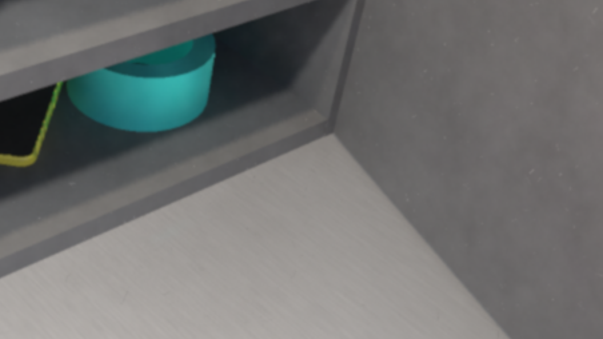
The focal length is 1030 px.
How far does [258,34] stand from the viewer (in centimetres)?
83.9

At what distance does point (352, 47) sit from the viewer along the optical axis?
0.778m

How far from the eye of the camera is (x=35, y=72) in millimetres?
564

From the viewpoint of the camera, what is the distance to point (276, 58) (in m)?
0.832

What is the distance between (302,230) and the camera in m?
0.730

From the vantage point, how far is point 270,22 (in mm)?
824

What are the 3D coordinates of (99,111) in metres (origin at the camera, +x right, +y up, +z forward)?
(-0.149, 0.043, 0.751)

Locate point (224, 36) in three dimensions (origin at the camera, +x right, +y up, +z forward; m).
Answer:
(-0.066, 0.114, 0.872)

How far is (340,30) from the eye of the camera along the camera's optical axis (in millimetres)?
769

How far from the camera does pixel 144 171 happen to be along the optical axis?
0.722 m

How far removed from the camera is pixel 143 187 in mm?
708
